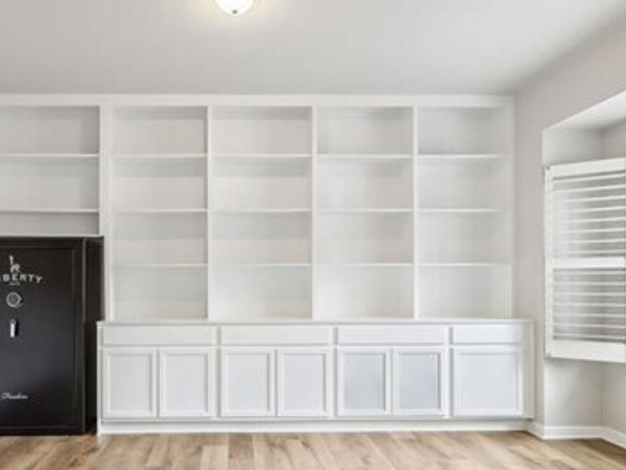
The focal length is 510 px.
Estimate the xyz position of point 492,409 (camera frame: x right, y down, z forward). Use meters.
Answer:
(1.39, 1.40, 4.21)

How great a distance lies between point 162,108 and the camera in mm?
4377

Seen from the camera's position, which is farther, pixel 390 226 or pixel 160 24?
pixel 390 226

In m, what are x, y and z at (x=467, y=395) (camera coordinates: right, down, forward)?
(1.19, 1.29, 4.20)

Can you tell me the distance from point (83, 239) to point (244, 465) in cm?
214

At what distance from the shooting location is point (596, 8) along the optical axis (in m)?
3.23

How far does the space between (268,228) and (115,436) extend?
2.16 m

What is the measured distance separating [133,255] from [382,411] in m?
2.47

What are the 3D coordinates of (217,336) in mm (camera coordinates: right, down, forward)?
(-765, 806, 3936)

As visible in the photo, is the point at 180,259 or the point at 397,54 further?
the point at 180,259

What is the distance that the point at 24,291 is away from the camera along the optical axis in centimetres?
373

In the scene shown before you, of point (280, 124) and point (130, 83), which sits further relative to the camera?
point (280, 124)

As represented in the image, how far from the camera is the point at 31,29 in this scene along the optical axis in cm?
299

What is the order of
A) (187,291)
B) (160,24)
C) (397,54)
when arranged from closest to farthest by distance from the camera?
(160,24)
(397,54)
(187,291)

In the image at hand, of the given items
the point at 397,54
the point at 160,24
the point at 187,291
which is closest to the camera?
the point at 160,24

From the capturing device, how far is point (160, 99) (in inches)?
167

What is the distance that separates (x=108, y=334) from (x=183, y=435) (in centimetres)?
99

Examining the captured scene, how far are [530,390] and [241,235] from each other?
267cm

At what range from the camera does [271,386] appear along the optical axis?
13.0 feet

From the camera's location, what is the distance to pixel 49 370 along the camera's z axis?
371 centimetres

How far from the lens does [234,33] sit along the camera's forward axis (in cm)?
322

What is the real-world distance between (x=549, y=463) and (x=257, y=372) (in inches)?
81.8

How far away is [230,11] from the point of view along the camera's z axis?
106 inches
